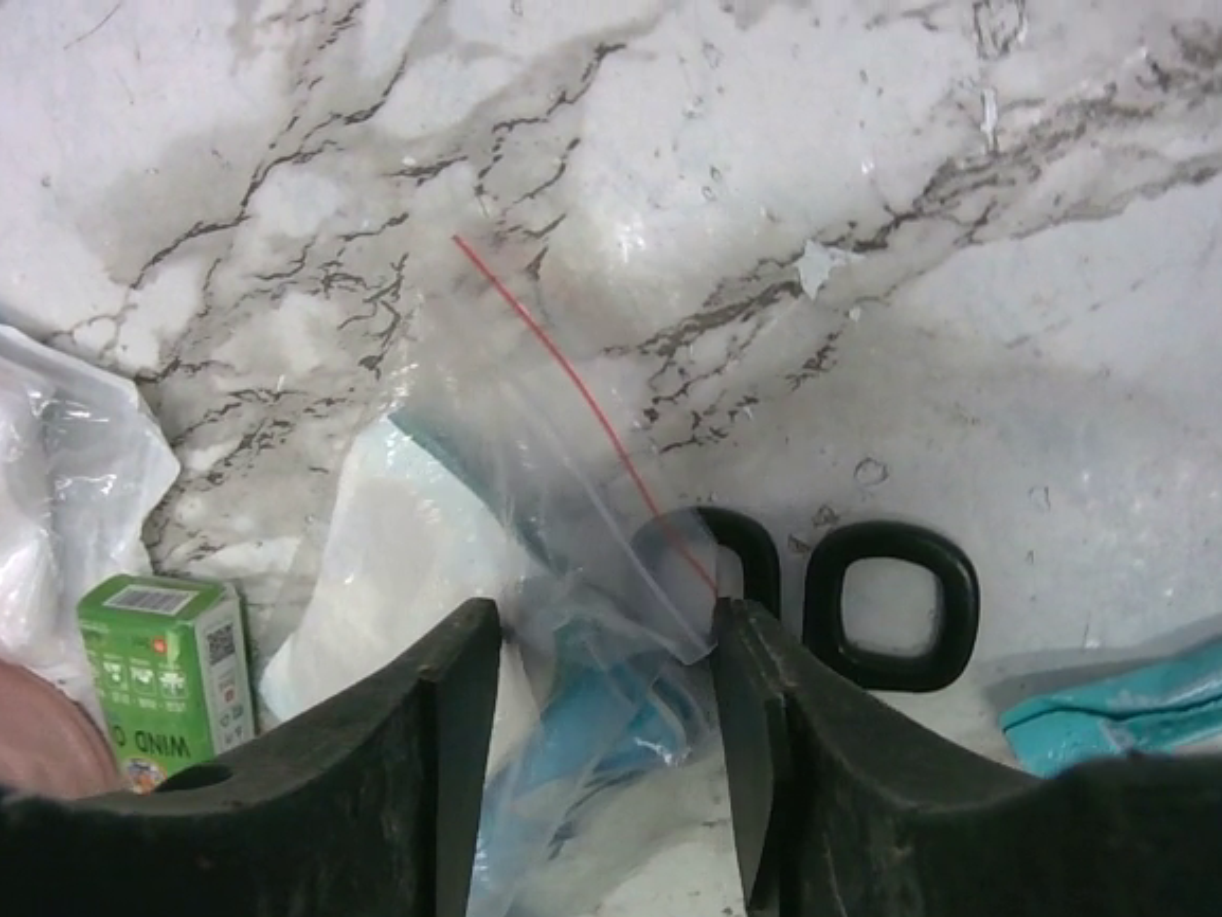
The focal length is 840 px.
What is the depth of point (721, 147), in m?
0.141
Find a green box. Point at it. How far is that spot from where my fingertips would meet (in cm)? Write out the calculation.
Where the fingertips would meet: pixel (607, 614), depth: about 14.9 cm
Green box: pixel (164, 640), depth: about 18.6 cm
Ahead = object depth - fingertip depth = 18.6 - 14.9 = 3.7 cm
Right of the fingertips: about -10.2 cm
Down from the fingertips: about 1.1 cm
Total distance = sqrt(ahead^2 + right^2 + down^2) = sqrt(3.7^2 + (-10.2)^2 + 1.1^2) = 10.9 cm
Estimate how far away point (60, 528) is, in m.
0.202
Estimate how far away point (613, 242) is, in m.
0.151
